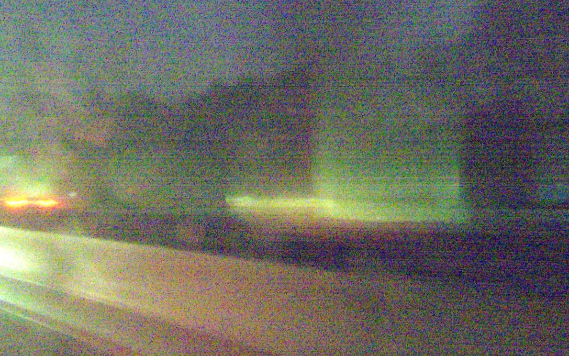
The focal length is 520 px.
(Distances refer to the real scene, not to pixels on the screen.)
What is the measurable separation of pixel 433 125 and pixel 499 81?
4.11 metres

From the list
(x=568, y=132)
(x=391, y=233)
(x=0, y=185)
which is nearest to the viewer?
(x=391, y=233)

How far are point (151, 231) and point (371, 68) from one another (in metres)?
5.26

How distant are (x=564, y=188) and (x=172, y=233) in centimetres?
2393

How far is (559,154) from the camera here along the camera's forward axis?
26102mm

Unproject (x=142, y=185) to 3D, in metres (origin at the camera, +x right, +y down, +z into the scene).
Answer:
(-13.43, 0.66, 49.92)

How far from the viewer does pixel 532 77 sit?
2836cm

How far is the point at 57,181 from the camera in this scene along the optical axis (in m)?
37.9

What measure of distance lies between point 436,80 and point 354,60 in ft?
99.3

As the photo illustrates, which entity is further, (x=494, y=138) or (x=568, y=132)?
(x=494, y=138)

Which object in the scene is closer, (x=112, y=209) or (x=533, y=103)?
(x=112, y=209)

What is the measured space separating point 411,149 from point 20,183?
87.9ft

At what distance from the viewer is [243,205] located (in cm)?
3721

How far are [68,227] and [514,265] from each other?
8.47 metres

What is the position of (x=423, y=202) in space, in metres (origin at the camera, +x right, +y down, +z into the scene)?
(7.95, 1.35, 29.60)

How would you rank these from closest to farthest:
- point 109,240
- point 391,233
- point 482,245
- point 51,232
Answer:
point 391,233
point 482,245
point 109,240
point 51,232

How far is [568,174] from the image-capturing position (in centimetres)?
2594

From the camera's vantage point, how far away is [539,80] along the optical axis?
1111 inches

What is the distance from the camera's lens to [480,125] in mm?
28148

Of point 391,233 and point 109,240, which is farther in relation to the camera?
point 109,240

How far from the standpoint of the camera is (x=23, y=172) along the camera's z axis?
3726cm

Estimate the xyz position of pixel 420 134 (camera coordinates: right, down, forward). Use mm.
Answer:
(7856, -2447, 29978)

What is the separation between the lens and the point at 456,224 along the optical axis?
87.6 ft
